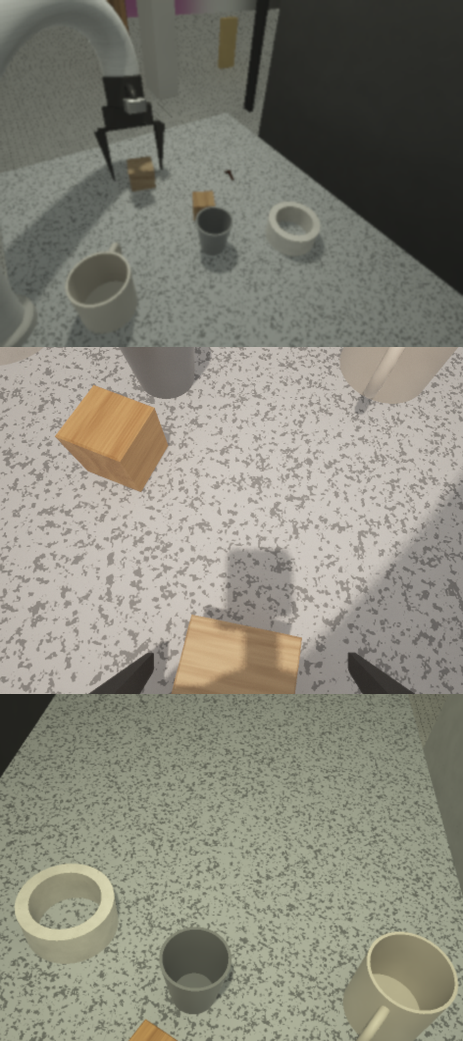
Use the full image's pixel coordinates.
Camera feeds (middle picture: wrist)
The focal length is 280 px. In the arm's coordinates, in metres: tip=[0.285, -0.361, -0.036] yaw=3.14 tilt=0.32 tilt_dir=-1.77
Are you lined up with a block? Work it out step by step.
Block: pixel (115, 438)
Spot straight below the gripper: (247, 653)
Gap right in the picture ≈ -0.085 m
Gap up in the picture ≈ 0.130 m
Picture right, in the arm's axes = (cos(yaw), sin(yaw)) = (cos(3.14), sin(3.14)) = (-1.000, 0.002)
Picture up, in the arm's axes = (-sin(yaw), cos(yaw)) = (-0.002, -1.000)
Move = gap right × picture right + gap up × picture up = -0.085 × (-1.000, 0.002) + 0.130 × (-0.002, -1.000) = (0.085, -0.130) m
Target = tip + move = (0.285, -0.361) + (0.085, -0.130) = (0.370, -0.491) m
Distance to move = √(0.085² + (-0.130)²) = 0.155 m
Lined up (within 0.02 m)? 0.155 ≥ 0.02, so no
